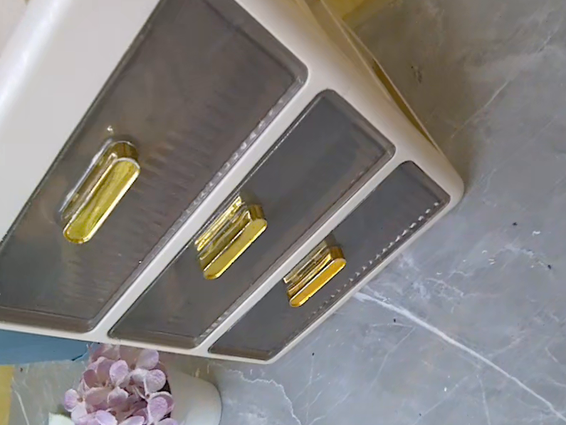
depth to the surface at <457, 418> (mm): 282
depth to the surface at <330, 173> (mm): 253
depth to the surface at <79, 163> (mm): 196
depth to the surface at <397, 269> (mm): 346
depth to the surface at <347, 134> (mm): 239
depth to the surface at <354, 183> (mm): 265
